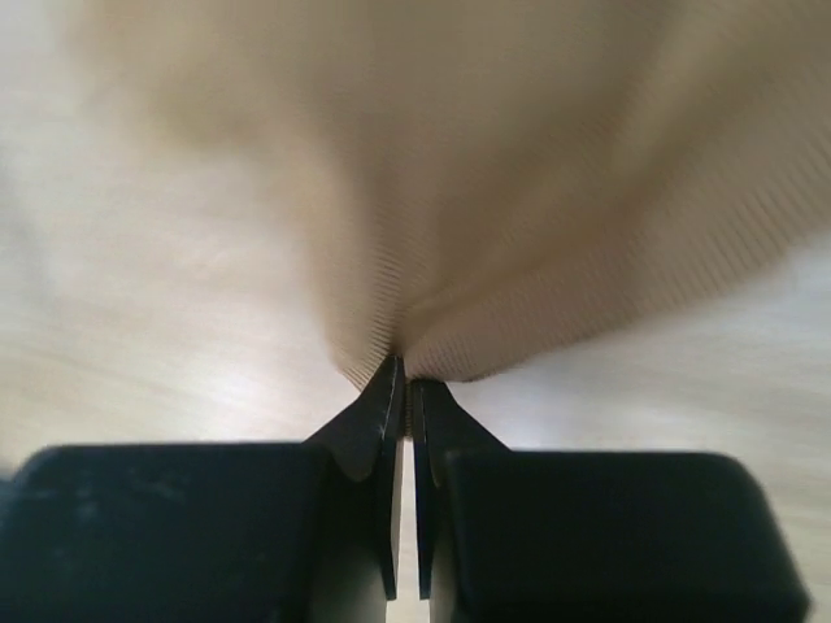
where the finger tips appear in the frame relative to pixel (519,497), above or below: Above.
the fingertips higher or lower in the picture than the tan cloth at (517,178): Lower.
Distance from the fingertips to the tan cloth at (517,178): 63 mm.
